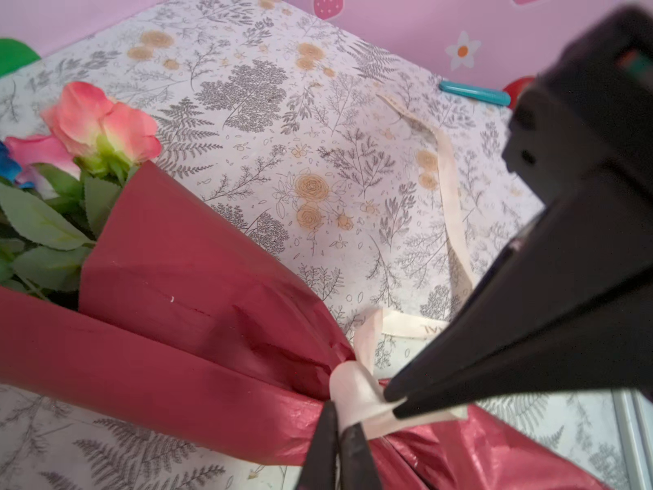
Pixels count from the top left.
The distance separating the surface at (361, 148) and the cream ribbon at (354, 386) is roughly 33.1 cm.
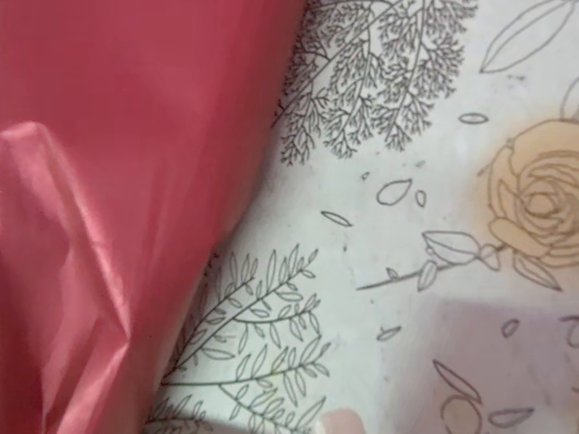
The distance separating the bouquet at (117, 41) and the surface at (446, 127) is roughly 7.1 cm.
